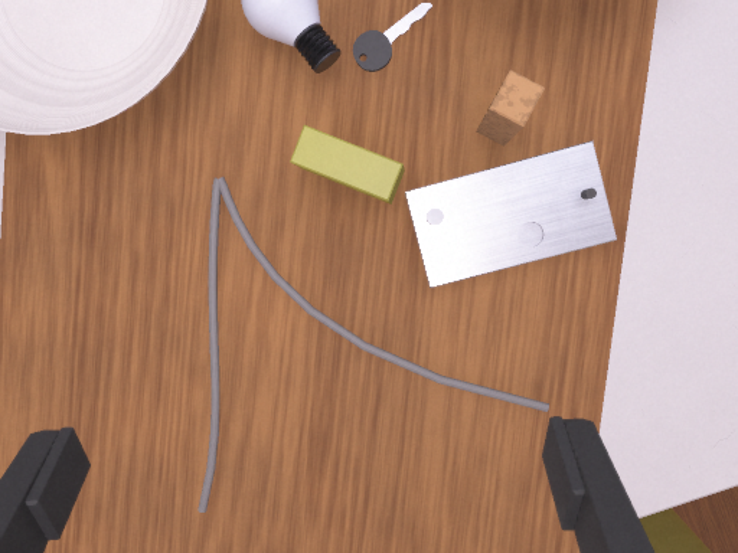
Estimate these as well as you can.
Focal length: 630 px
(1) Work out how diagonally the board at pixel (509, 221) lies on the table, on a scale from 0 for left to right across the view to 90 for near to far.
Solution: 15°
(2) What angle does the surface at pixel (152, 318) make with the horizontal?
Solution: 0°
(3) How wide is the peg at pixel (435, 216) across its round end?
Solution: 8 millimetres
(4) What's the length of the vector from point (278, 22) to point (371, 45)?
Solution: 50 millimetres
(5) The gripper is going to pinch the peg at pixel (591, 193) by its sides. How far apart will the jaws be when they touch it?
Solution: 5 millimetres
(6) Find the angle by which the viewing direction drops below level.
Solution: 84°
